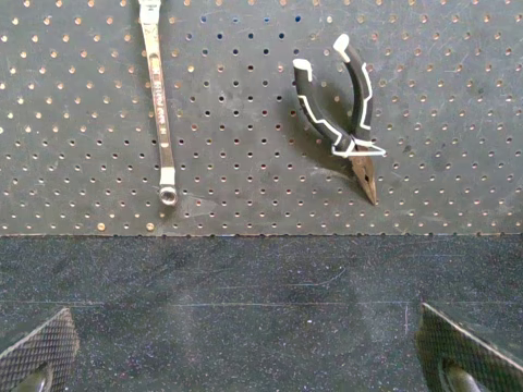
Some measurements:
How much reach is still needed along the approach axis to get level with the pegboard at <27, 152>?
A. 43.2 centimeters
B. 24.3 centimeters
B

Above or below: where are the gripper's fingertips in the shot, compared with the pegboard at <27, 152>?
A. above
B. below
B

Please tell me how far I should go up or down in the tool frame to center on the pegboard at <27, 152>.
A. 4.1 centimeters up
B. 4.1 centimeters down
B

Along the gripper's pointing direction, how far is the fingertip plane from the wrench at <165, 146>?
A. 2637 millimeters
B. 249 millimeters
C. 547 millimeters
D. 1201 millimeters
B

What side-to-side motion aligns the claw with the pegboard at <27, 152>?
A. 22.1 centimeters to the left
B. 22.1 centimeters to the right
A

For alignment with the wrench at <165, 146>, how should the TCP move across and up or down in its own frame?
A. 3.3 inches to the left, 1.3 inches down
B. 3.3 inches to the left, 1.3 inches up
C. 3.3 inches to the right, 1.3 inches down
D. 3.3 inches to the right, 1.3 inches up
A

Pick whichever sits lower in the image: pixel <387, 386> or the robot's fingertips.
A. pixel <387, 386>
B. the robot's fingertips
A

